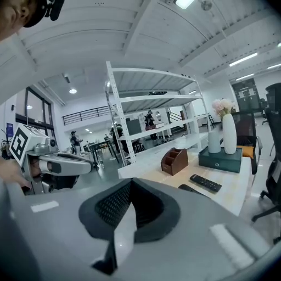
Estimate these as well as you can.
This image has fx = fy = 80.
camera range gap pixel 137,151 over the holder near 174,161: 210 centimetres
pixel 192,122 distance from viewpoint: 207 centimetres
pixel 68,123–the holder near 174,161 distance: 743 centimetres
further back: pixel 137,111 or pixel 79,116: pixel 79,116
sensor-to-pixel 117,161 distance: 254 centimetres
